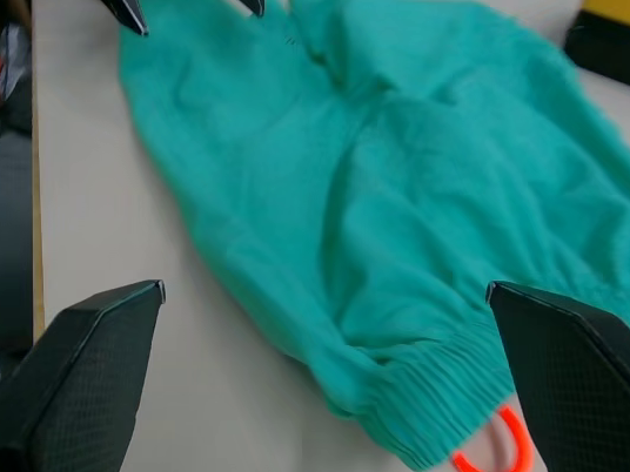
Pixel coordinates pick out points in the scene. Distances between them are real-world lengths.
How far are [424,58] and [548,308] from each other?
0.271 metres

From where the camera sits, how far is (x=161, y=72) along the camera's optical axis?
11.62 inches

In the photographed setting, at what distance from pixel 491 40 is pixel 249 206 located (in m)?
0.240

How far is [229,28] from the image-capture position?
0.328 metres

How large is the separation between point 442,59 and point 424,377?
24.7 centimetres

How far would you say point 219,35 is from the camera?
1.063 ft

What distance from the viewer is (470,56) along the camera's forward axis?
0.328m

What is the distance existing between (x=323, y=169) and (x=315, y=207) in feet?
0.103

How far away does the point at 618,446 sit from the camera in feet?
0.201

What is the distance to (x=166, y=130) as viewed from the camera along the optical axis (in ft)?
0.841

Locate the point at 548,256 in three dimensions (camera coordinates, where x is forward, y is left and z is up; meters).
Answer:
(0.205, -0.103, -0.009)

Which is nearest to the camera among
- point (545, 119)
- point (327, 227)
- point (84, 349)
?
point (84, 349)

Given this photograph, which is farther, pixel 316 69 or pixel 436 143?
pixel 316 69

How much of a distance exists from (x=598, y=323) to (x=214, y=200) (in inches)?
6.78

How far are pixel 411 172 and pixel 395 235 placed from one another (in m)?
0.045

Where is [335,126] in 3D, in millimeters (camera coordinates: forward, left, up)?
(276, -12, 65)

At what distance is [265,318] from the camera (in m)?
0.166

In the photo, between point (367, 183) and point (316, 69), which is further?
point (316, 69)

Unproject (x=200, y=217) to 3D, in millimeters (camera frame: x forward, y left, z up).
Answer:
(204, 51, 8)

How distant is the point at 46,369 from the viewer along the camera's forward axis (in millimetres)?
59

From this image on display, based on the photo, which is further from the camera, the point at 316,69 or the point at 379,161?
the point at 316,69

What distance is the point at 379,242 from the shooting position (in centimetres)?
18.8

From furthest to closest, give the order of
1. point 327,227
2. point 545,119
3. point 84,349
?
point 545,119 > point 327,227 > point 84,349
